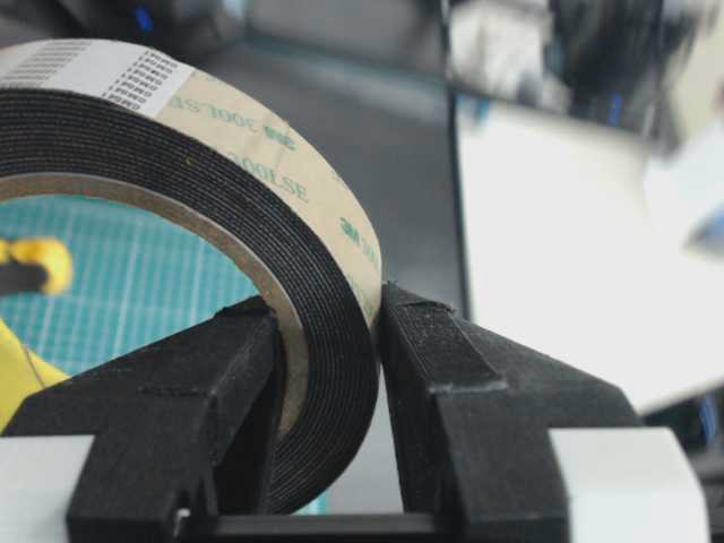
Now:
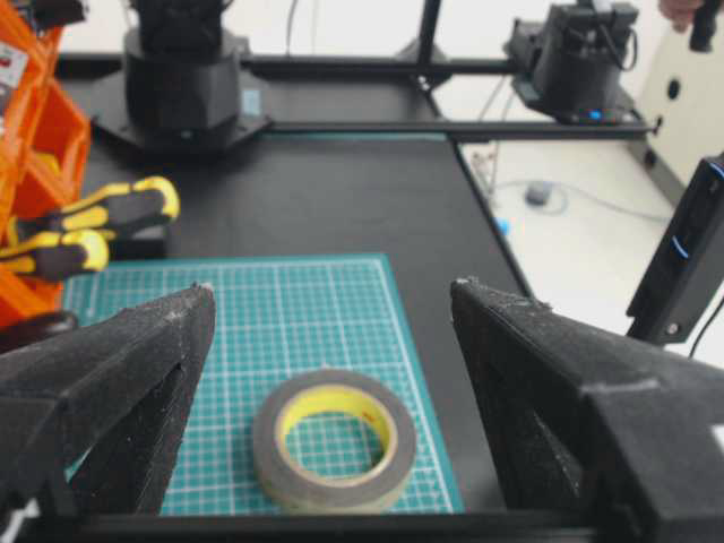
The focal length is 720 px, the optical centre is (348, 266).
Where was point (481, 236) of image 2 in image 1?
[445, 243]
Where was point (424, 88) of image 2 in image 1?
[444, 16]
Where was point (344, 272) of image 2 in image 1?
hidden
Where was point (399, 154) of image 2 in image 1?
[389, 105]
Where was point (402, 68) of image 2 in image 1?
out of view
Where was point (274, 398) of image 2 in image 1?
hidden
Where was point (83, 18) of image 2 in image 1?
out of view
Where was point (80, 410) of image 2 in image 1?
on the gripper
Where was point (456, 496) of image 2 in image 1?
out of view
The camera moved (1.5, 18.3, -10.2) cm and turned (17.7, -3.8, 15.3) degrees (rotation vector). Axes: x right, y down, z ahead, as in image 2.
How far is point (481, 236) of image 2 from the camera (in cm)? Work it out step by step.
Match in image 1: (445, 243)
Lens distortion: small
With the camera's turn undone = (445, 243) rotated by (-17.7, 3.8, -15.3) degrees = (519, 436)
Parallax in y = 436 - 236 = 200 px
Pixels from centre = 436 - 266 = 170 px
Depth = (focal length × move down - pixels from centre × move ahead) / parallax = (720 × 18.3 - 170 × (-10.2)) / 200 = (13176 - (-1734)) / 200 = 14910 / 200 = 74.5 cm
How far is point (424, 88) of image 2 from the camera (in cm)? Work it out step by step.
Match in image 1: (444, 16)
Lens distortion: small
With the camera's turn undone = (444, 16) rotated by (-17.7, 3.8, -15.3) degrees = (448, 223)
Parallax in y = 223 - 88 = 135 px
Pixels from centre = 223 - 266 = -43 px
Depth = (focal length × move down - pixels from centre × move ahead) / parallax = (720 × 18.3 - (-43) × (-10.2)) / 135 = (13176 - 438.6) / 135 = 12737.4 / 135 = 94.4 cm
